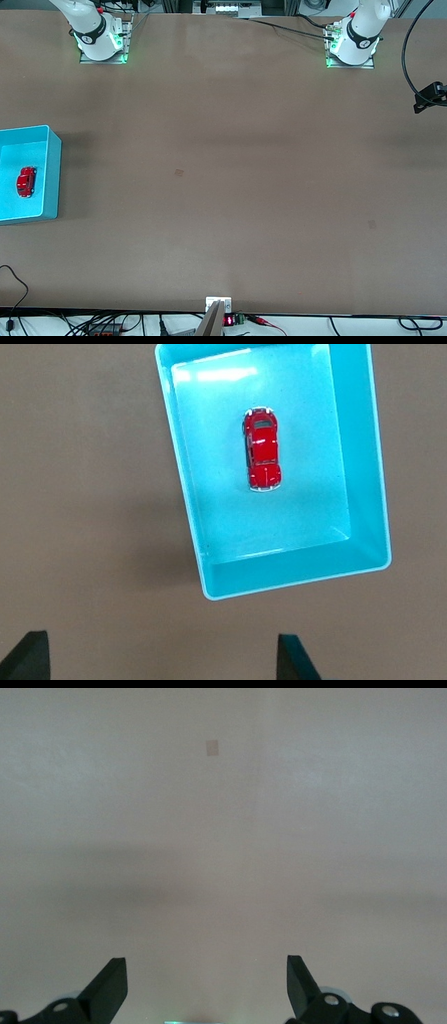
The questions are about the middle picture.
From the fingertips, the distance to the toy at column 262, row 449 comes to 39.3 cm.
Aiming the end effector at the box at column 367, row 441 requires, in the camera image, a move up.
Measured left/right from the fingertips, the box at column 367, row 441 sits 22.8 cm right.
Seen from the camera, the box at column 367, row 441 lies at a depth of 47.5 cm.
